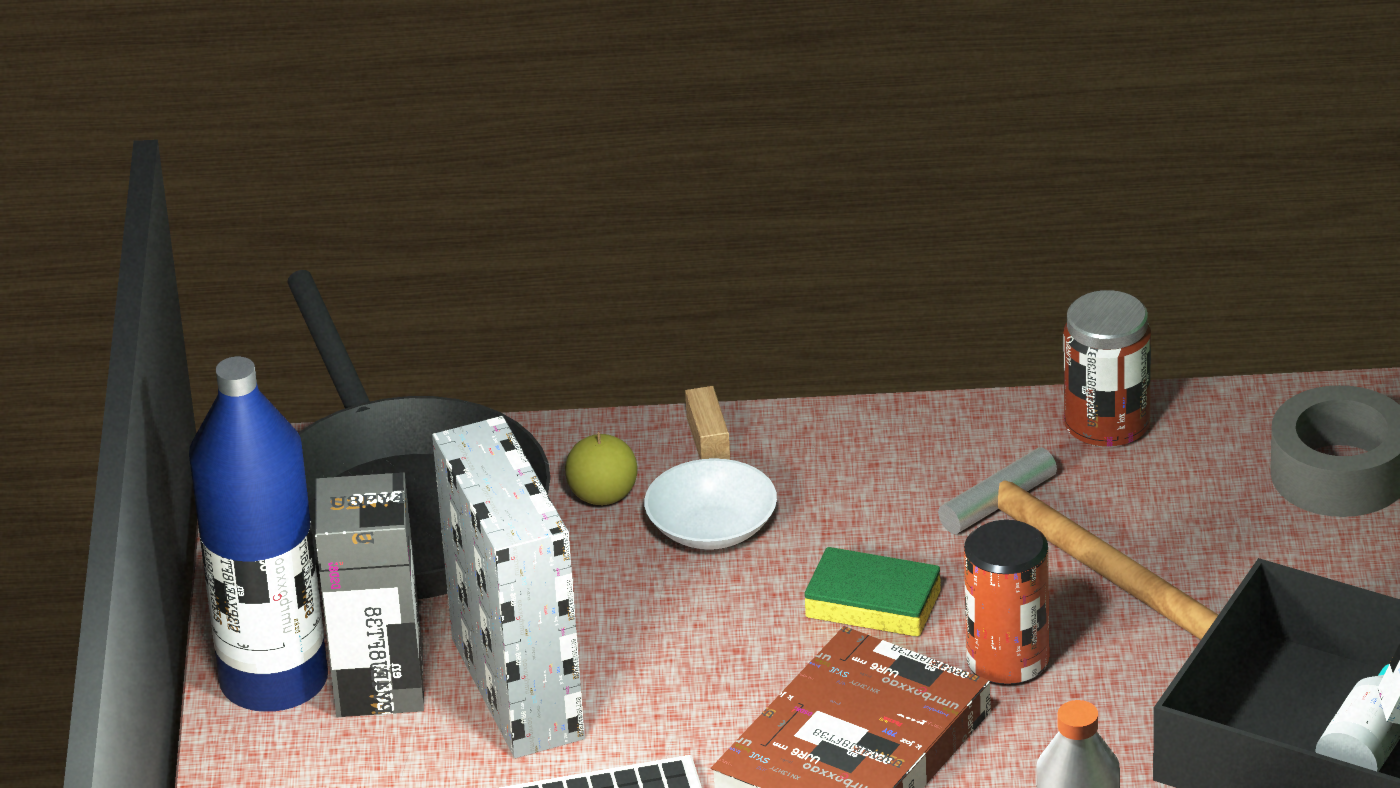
range delta the spot at pixel (192, 251) minus the can at (1007, 601) (metres):
1.91
the bottle at (257, 547) camera distance (metres):
4.17
the spot at pixel (1025, 350) depth value (metres):
5.88
sensor-to-spot at pixel (1145, 579) distance (metres):
4.31
